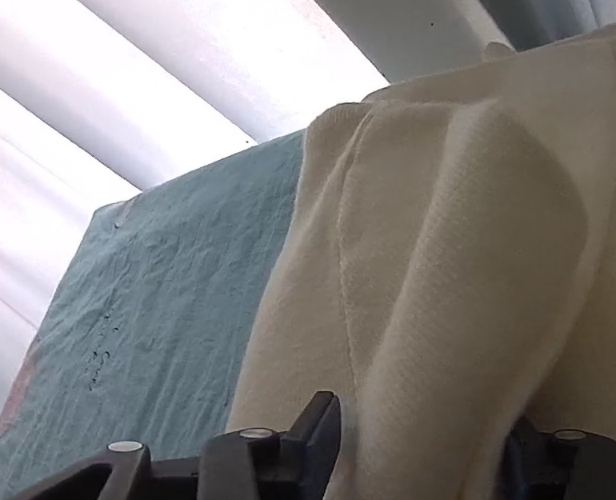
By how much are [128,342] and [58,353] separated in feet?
0.60

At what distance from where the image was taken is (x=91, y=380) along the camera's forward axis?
0.46 m

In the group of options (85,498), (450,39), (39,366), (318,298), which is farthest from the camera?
(39,366)

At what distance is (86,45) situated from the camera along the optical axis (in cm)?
52.7

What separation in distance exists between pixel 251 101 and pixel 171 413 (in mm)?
298

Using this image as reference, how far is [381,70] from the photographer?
40.0cm

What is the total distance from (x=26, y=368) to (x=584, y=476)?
0.70 meters

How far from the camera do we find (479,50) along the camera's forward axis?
37.2cm

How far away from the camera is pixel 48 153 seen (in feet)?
2.35

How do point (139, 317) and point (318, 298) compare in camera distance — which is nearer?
point (318, 298)

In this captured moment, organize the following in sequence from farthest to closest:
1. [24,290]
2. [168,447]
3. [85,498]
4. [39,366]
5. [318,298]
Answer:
[24,290] → [39,366] → [168,447] → [318,298] → [85,498]

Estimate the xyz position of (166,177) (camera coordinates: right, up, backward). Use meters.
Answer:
(-0.166, 0.083, -0.674)

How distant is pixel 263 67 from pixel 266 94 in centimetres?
3.1

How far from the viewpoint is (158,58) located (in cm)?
51.7

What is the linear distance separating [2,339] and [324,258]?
2.396 feet

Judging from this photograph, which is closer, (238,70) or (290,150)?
(290,150)

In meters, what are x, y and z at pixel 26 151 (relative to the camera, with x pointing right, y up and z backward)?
(-0.380, 0.130, -0.727)

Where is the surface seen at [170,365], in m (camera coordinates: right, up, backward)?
(-0.089, -0.072, -0.368)

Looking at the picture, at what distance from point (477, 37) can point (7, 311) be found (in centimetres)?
69.7

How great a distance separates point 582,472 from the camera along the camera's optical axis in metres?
0.07

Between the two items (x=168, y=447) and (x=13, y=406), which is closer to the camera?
(x=168, y=447)

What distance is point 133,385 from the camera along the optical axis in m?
0.39

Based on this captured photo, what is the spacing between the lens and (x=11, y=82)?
0.60m
